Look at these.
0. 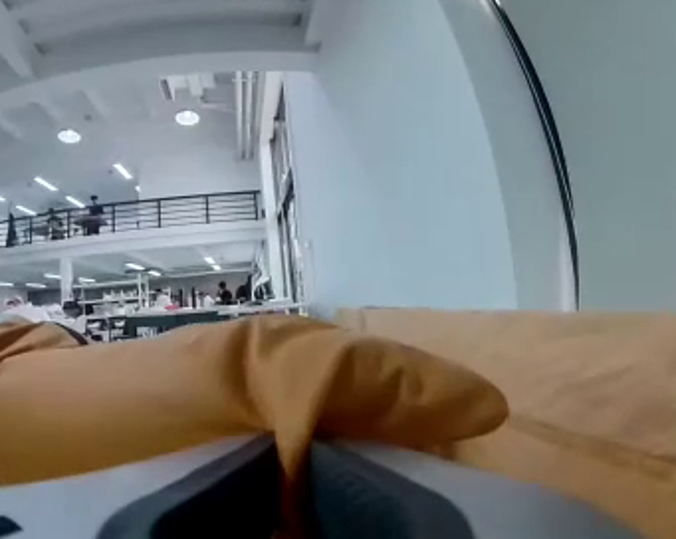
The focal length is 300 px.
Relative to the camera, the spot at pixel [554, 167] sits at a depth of 0.73 m.
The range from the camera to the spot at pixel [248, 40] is 1.63 m.
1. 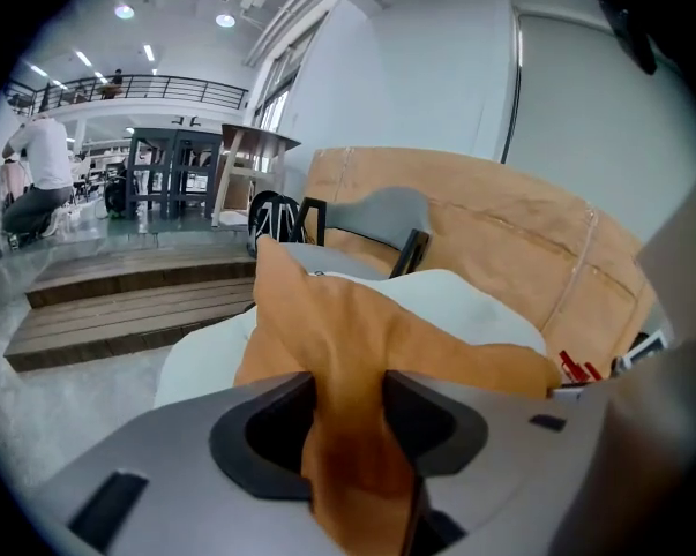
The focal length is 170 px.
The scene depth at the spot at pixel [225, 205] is 1.92 m.
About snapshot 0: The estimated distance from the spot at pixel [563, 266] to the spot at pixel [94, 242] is 6.39 m.
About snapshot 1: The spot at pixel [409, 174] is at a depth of 0.73 m.
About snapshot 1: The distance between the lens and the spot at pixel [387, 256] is 0.85 m.
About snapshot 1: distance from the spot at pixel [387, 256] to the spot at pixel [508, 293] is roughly 0.55 m
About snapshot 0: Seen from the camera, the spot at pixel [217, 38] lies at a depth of 1.56 m.
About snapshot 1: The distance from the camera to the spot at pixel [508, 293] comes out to 0.52 m.
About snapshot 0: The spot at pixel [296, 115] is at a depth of 2.65 m.
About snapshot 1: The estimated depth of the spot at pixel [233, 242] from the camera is 1.14 m.
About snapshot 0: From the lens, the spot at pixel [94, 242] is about 4.47 m away.
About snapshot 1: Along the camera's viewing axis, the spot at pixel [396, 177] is 0.78 m out.
